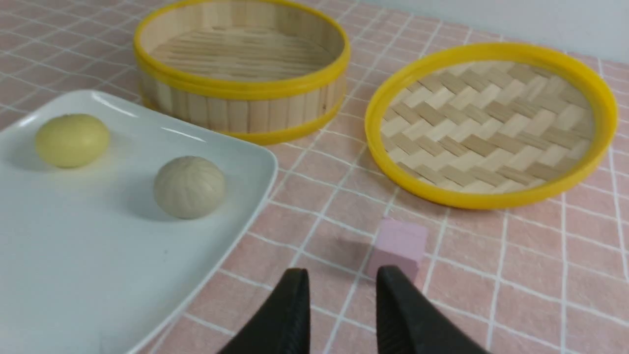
**Question:** Find the distance between the spot at pixel (34, 67) and the camera. Report lengths in cm. Roughly is fine.
**Answer:** about 51 centimetres

**Question:** Find the distance between the spot at pixel (454, 114) and the camera. Report lengths in cm. Roughly is fine.
**Answer:** about 47 centimetres

**Question:** Find the distance between the spot at pixel (441, 149) and the camera. Report lengths in cm. Roughly is fine.
**Answer:** about 44 centimetres

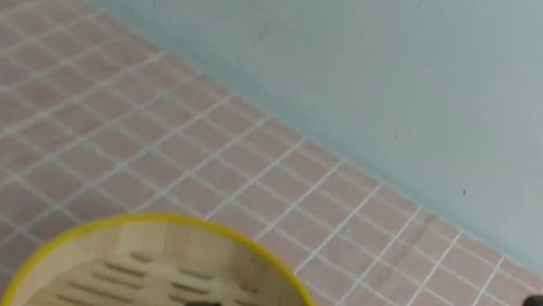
**Question:** Find the distance between the spot at pixel (19, 13) and the camera. Report lengths in cm. Roughly is fine.
**Answer:** about 96 centimetres

**Question:** Find the distance between the spot at pixel (34, 24) and the camera. Report lengths in cm. Roughly is fine.
**Answer:** about 95 centimetres

**Question:** Find the distance between the spot at pixel (504, 194) and the camera. Report lengths in cm. Roughly is fine.
**Answer:** about 78 centimetres

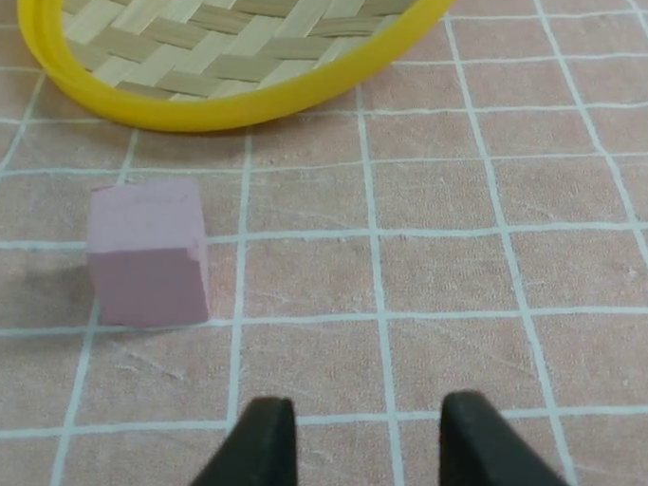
**Question:** Find the distance between the spot at pixel (250, 380) and the camera. Report lengths in cm. Roughly is fine.
**Answer:** about 27 centimetres

**Question:** Find the distance between the spot at pixel (36, 470) and the camera. Report lengths in cm. Roughly is fine.
**Answer:** about 25 centimetres

**Question:** Find the distance between the spot at pixel (530, 303) and the camera. Report lengths in cm. Roughly is fine.
**Answer:** about 29 centimetres

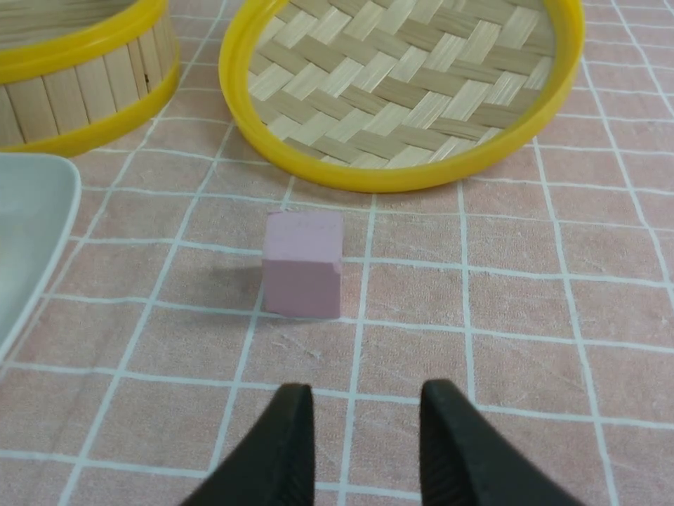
**Question:** Find the distance between the spot at pixel (351, 238) and the camera. Report lengths in cm. Roughly is fine.
**Answer:** about 33 centimetres

**Question:** Find the distance between the spot at pixel (243, 268) and the camera. Report lengths in cm. Roughly is fine.
**Answer:** about 31 centimetres

**Question:** Find the distance between the spot at pixel (564, 432) and the camera. Report lengths in cm. Roughly is fine.
**Answer:** about 25 centimetres

